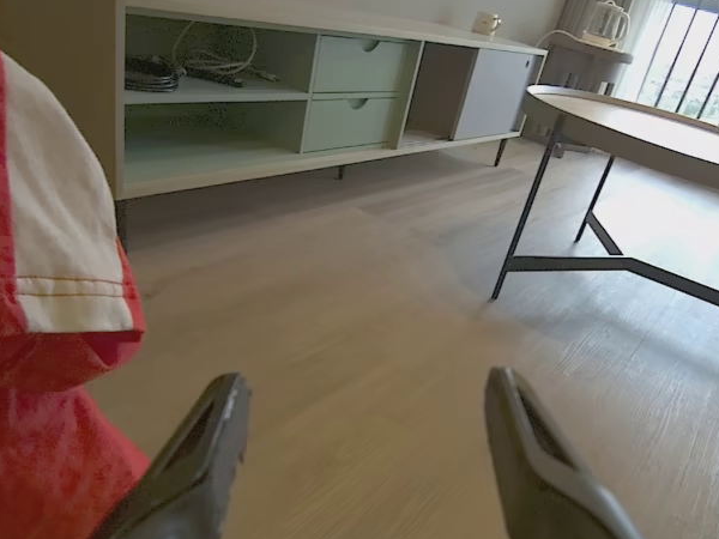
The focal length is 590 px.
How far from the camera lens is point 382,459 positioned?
2.929 feet

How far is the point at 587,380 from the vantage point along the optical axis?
1211 mm

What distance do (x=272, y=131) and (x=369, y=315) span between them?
0.660m

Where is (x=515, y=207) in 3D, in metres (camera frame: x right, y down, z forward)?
(0.567, -0.223, 2.162)

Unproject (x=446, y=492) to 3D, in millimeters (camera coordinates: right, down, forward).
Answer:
(127, 327, 856)

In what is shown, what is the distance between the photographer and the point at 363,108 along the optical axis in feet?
5.706

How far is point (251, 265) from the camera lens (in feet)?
4.555

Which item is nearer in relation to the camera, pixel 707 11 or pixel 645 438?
pixel 645 438

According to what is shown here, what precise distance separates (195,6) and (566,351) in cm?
105.0

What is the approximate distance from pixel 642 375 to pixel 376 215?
890mm

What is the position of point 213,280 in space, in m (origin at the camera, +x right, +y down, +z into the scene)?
(-0.317, 0.025, 1.292)

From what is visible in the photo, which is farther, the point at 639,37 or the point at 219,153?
the point at 639,37

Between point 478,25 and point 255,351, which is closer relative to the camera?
point 255,351

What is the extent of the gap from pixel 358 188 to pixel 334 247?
531 millimetres

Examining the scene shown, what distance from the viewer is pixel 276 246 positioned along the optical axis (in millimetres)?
1513

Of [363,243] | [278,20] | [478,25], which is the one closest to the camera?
[278,20]

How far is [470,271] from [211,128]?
0.815 m

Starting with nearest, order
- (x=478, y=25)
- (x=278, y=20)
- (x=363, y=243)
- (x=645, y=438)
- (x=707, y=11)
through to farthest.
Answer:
(x=645, y=438)
(x=278, y=20)
(x=363, y=243)
(x=478, y=25)
(x=707, y=11)

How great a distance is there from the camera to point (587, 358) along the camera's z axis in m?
1.285

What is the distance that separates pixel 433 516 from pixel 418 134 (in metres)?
1.568

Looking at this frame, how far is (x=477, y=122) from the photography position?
2248mm

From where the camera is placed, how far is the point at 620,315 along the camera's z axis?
1512 mm

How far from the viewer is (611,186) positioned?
2718 mm
